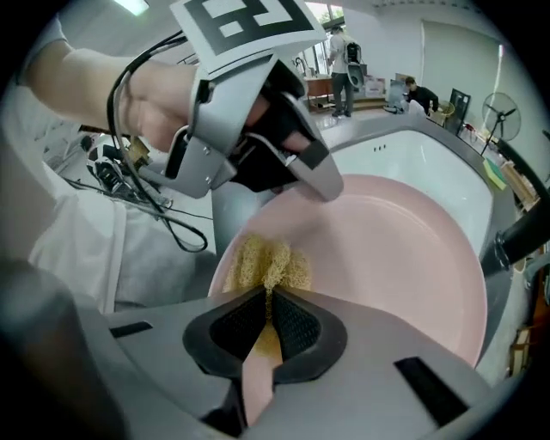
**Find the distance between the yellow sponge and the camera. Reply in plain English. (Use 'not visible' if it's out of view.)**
Looks like 12.0 cm.

